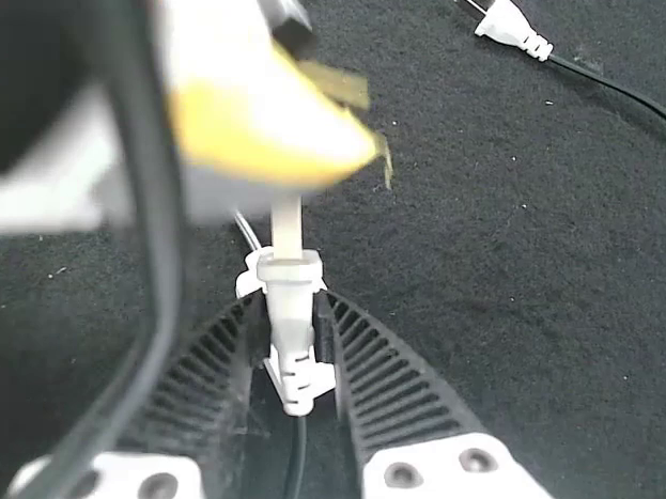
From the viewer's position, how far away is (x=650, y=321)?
22.3cm

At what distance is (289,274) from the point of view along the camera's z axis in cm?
12.1

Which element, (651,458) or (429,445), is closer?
(429,445)

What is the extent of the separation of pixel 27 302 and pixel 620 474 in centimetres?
23.6

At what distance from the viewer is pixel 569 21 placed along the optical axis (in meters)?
0.270

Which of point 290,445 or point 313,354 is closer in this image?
point 313,354

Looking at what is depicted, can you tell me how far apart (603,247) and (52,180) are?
0.231 meters

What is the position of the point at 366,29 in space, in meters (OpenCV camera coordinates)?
(0.016, -0.108, 0.237)

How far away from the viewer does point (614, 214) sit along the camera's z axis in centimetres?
23.7

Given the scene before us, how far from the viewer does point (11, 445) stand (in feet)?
0.519

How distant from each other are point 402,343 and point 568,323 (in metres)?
0.139

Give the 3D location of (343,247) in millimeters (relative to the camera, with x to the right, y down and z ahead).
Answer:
(4, -1, 202)

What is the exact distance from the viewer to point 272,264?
0.122 metres

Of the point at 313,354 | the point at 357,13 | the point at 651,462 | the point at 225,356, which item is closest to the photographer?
the point at 225,356

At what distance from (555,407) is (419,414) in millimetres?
141

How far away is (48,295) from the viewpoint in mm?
174

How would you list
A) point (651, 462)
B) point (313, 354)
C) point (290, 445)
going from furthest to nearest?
point (651, 462) > point (290, 445) > point (313, 354)

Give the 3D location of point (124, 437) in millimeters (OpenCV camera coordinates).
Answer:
(-34, 31, 80)

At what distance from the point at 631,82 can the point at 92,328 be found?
292mm

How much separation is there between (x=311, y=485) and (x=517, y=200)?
0.497 feet

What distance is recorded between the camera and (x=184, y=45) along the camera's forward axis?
0.206ft

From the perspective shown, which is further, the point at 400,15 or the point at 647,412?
the point at 400,15

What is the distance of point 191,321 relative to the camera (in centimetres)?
18.0
